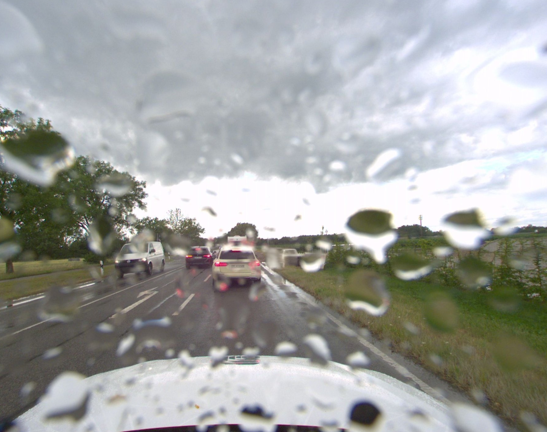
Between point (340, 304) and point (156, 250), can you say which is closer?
point (340, 304)

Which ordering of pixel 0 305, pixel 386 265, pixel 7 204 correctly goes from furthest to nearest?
pixel 7 204 → pixel 386 265 → pixel 0 305

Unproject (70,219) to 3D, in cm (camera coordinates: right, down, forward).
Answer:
(-1727, 23, 2316)

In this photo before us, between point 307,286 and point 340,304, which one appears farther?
point 307,286

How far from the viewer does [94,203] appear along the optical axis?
30937 millimetres

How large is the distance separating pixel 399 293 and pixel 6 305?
1278cm

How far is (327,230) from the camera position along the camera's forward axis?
3509 cm

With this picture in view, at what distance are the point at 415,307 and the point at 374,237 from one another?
951cm

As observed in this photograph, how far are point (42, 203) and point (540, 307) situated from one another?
80.2ft

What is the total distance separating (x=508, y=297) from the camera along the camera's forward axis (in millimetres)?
8627

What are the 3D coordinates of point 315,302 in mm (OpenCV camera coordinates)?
(1041, 2230, 7780)

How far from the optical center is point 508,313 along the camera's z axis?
761 cm

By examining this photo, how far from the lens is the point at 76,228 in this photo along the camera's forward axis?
27.8m

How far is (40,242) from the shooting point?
6754 cm

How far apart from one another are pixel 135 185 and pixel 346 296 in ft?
107

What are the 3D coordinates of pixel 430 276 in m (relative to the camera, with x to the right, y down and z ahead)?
(5.75, 2.27, 11.98)

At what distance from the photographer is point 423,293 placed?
1054 cm

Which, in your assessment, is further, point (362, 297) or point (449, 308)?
point (449, 308)

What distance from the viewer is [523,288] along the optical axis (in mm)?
8610

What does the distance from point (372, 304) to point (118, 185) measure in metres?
32.9

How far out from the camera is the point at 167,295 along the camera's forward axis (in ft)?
28.5

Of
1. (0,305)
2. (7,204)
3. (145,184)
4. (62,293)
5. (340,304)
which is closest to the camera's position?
(340,304)

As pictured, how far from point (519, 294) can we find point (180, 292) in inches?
370
